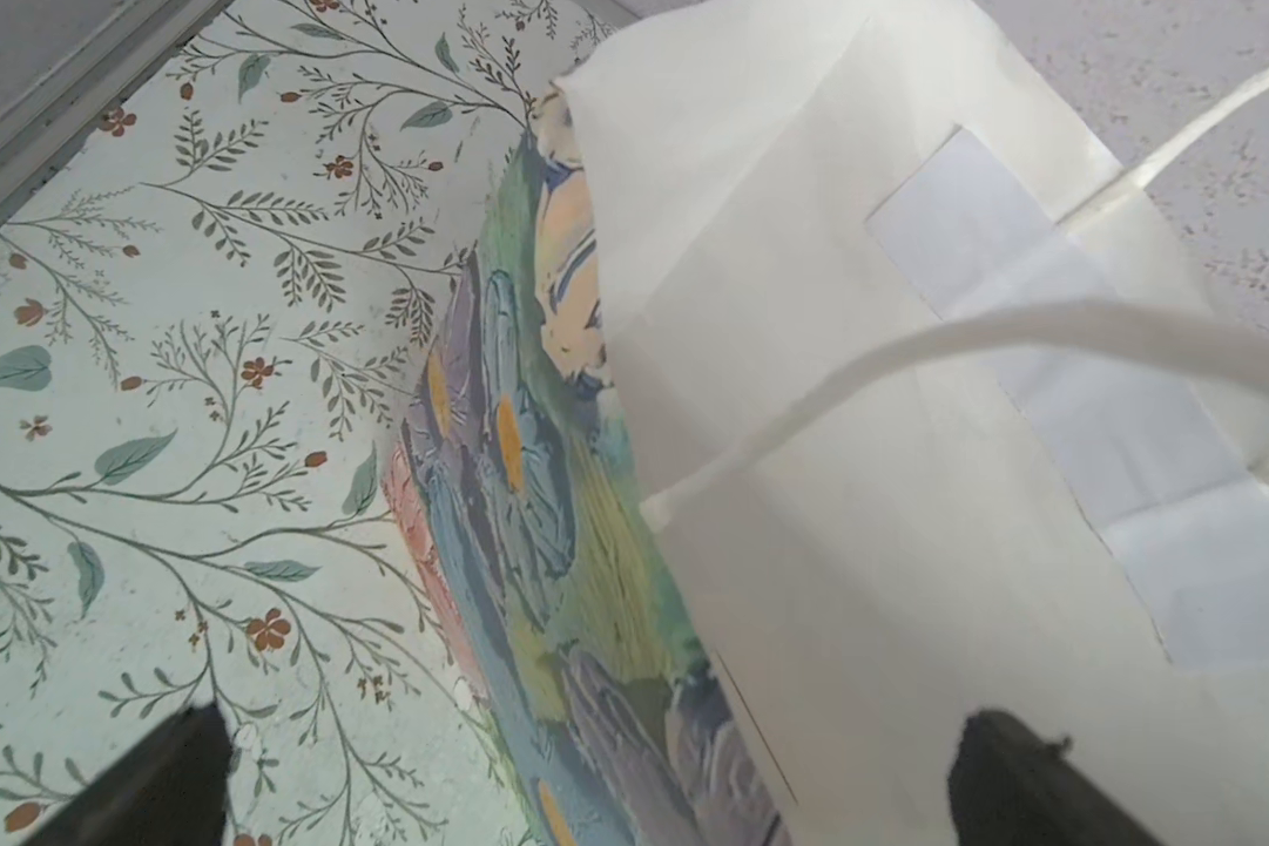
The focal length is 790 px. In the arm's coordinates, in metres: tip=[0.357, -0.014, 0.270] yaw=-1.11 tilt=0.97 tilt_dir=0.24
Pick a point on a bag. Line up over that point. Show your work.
Bag: pixel (775, 149)
Where the gripper would land: (398, 740)
Offset right in the image ≈ 0.077 m
Offset up in the image ≈ 0.151 m
Image right, in the arm's axes = (cos(yaw), sin(yaw)) = (cos(-1.11), sin(-1.11)) = (0.445, -0.896)
Image up, in the arm's axes = (-sin(yaw), cos(yaw)) = (0.896, 0.445)
Move = offset right * image right + offset up * image up = 0.077 * (0.445, -0.896) + 0.151 * (0.896, 0.445) = (0.170, -0.002) m
Target = tip + move = (0.357, -0.014) + (0.170, -0.002) = (0.527, -0.016) m
Length of the move = sqrt(0.170^2 + (-0.002)^2) = 0.170 m
Lined up already (within 0.02 m)? 0.170 >= 0.02, so no
